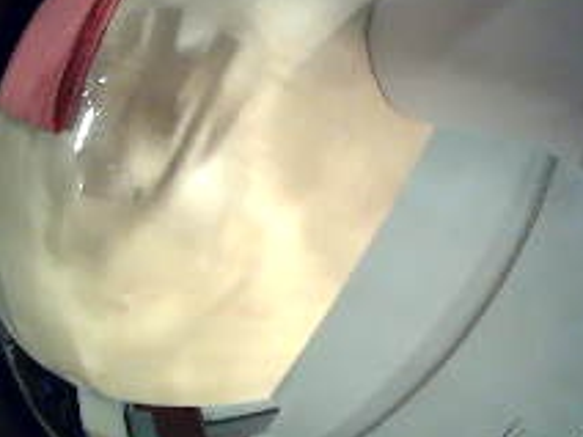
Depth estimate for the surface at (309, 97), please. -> 0.157 meters
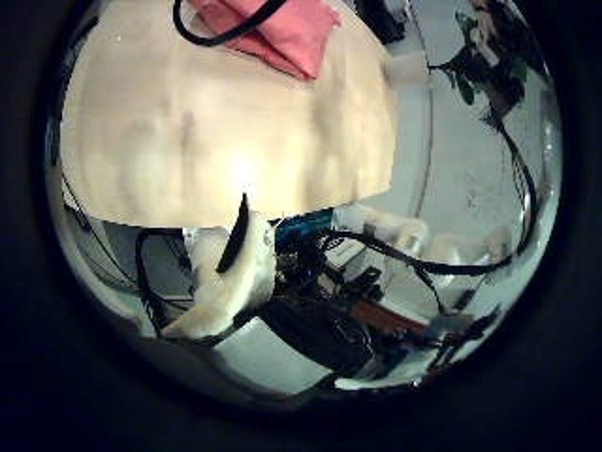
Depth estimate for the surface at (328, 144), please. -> 0.379 meters
